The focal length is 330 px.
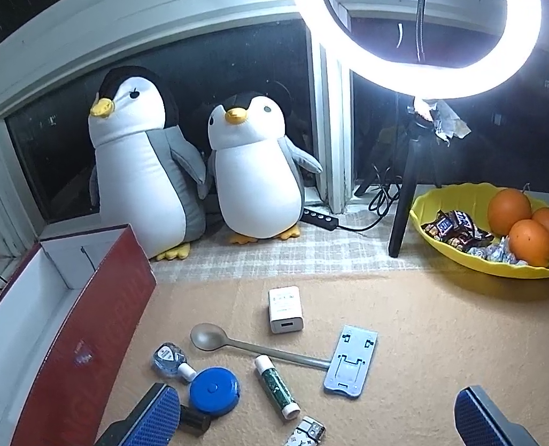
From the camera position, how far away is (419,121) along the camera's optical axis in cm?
38.4

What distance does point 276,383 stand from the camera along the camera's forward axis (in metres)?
0.277

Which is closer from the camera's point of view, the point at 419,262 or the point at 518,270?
the point at 518,270

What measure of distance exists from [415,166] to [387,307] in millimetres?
189

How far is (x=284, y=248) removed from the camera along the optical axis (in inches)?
18.68

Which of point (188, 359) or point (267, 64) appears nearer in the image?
point (188, 359)

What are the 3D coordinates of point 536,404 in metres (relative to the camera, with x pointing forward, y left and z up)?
(0.208, -0.255, -0.165)

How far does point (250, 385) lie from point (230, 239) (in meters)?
0.256

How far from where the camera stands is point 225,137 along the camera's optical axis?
432 mm

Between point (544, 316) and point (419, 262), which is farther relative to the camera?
point (419, 262)

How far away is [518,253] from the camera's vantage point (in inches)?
13.71

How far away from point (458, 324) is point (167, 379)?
32.9 cm

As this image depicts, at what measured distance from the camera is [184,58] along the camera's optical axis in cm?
47.2

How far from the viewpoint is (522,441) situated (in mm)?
53

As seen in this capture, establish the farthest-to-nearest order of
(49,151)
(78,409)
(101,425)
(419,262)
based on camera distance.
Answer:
(49,151) → (419,262) → (101,425) → (78,409)

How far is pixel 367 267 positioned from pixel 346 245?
5.3 centimetres

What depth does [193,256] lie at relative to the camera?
19.49 inches

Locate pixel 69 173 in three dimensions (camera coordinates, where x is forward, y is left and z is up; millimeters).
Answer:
(604, 437, 127)

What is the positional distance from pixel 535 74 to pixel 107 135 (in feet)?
2.216

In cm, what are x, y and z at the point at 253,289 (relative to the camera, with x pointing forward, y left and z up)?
(41.0, 2.7, -8.3)

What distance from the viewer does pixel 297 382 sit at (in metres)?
0.290

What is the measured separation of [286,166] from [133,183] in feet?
0.708

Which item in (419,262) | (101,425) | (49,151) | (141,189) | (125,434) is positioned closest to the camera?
(125,434)
